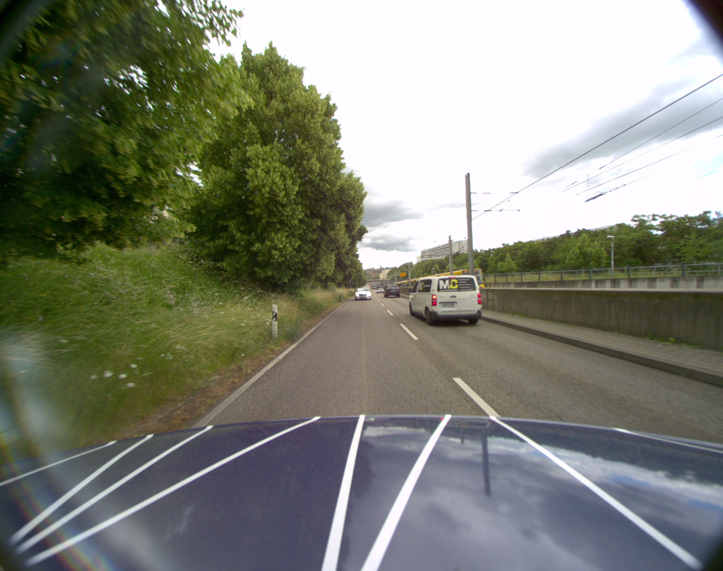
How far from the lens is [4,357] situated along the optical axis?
3122mm

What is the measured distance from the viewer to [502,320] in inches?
386

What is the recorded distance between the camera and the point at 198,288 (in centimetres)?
930

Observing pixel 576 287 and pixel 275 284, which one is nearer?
pixel 275 284

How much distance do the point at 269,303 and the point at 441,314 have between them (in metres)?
7.47

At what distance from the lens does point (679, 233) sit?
3815 centimetres

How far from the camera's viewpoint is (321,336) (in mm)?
8813

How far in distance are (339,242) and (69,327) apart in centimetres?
1071

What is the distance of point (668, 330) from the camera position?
16.6ft

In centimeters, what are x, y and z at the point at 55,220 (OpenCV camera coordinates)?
(-316, -70, 260)

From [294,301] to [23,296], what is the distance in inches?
388

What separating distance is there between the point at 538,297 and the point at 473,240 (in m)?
5.71

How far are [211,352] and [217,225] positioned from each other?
313 inches

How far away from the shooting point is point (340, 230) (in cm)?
1267

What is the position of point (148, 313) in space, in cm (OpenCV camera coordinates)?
(-463, 54, 548)

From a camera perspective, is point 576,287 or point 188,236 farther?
point 576,287

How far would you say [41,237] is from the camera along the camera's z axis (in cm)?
302

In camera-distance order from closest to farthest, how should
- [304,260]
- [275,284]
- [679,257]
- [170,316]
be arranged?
1. [170,316]
2. [304,260]
3. [275,284]
4. [679,257]

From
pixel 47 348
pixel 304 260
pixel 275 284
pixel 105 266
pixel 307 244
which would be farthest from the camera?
pixel 275 284

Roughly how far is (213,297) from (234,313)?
213 centimetres

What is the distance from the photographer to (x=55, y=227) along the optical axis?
2663 mm

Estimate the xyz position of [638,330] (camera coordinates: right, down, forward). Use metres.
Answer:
(6.07, 0.93, 5.60)

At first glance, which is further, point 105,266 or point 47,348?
point 105,266
